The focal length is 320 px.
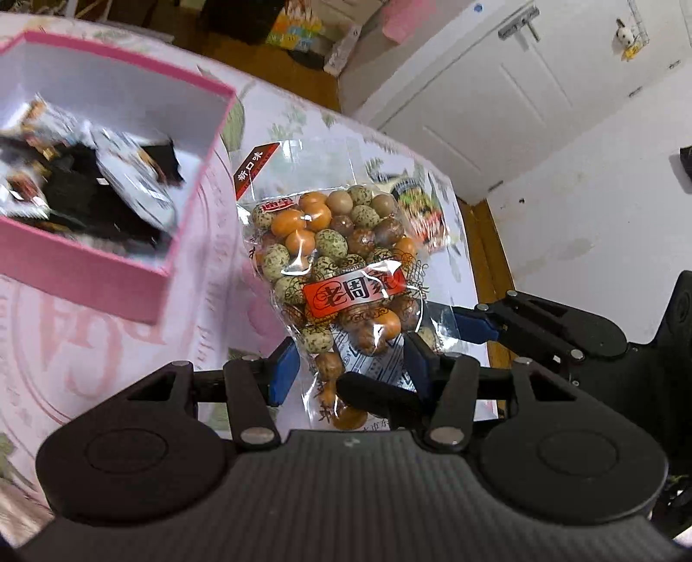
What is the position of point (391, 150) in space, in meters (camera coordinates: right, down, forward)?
(0.083, -0.231, 0.610)

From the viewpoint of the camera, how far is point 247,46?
124.9 cm

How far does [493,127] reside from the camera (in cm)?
138.6

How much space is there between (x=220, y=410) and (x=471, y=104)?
1514mm

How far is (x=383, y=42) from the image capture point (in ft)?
4.18

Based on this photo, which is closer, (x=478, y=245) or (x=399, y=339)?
(x=399, y=339)

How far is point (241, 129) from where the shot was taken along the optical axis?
38.7 cm

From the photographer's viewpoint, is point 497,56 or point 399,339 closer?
point 399,339

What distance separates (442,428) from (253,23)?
1696 mm

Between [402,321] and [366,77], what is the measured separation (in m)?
1.49

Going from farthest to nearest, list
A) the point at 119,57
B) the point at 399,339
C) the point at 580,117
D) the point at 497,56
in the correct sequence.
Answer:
the point at 580,117, the point at 497,56, the point at 119,57, the point at 399,339

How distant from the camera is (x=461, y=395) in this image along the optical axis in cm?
7.6

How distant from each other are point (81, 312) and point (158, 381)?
7.89 inches

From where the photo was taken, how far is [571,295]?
130.2cm

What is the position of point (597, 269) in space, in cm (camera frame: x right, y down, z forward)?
(117.9, 1.1, 120.8)

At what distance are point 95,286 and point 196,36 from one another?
1478mm

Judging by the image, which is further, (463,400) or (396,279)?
(396,279)

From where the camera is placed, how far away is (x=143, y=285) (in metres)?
0.17

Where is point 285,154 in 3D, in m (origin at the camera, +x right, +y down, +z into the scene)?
(-0.042, -0.074, 0.200)

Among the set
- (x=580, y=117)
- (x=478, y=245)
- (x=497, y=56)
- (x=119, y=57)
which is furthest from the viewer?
(x=478, y=245)

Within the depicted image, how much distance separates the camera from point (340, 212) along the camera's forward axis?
0.610ft

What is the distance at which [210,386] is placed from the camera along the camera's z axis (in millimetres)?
89

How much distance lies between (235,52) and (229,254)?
53.73 inches
